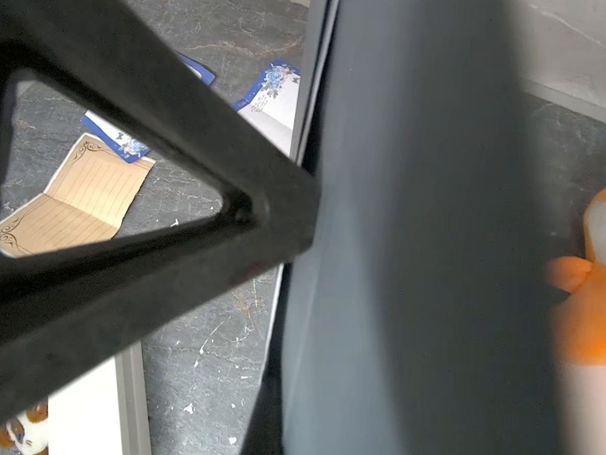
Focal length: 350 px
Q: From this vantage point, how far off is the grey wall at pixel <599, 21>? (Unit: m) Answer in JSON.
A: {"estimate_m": 0.37}
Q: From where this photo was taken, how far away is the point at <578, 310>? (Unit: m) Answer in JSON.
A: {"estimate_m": 0.33}
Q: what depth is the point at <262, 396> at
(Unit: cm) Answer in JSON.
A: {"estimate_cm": 9}
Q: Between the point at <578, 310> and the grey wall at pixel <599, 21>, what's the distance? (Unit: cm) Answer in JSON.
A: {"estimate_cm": 29}
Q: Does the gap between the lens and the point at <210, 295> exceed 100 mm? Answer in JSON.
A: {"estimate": false}
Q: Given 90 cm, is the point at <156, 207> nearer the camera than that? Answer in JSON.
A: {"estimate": true}
